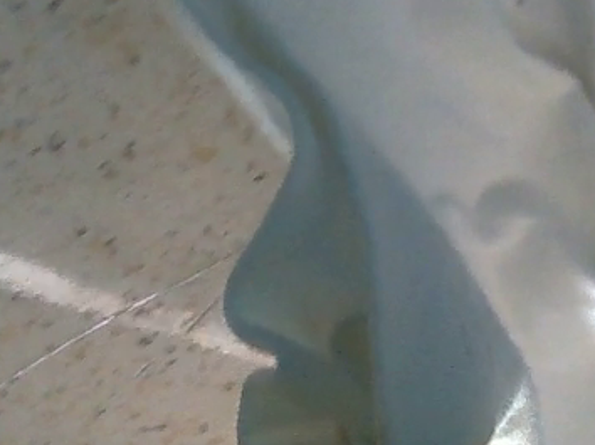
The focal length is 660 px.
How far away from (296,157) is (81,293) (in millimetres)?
56

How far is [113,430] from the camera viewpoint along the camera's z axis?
0.546 feet

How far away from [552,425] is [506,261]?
0.235 feet

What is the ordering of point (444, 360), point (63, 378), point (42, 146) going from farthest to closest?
1. point (63, 378)
2. point (42, 146)
3. point (444, 360)

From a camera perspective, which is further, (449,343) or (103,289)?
(103,289)

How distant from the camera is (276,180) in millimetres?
149

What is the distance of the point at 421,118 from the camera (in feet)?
0.489

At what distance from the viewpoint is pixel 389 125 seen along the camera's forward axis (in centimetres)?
14.7

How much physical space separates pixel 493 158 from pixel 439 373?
8.1cm

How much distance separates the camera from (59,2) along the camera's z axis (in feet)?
0.409

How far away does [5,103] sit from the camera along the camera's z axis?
130 millimetres

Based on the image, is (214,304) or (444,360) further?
(214,304)

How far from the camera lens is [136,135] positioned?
5.42 inches

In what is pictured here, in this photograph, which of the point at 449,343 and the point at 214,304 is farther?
the point at 214,304

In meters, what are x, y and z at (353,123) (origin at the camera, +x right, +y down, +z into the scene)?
(0.013, -0.022, 0.144)

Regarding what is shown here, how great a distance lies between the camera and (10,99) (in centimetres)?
13.0

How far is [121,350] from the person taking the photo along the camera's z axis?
6.21 inches

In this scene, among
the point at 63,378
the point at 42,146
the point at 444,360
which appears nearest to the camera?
the point at 444,360

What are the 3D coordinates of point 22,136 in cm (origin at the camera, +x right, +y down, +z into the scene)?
(-5.2, -1.6, 13.3)

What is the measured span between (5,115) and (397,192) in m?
0.078

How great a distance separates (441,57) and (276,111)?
3.9 centimetres

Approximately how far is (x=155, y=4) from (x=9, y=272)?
6.3 cm

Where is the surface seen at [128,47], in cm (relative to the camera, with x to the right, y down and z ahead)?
(-3.1, -3.3, 13.0)
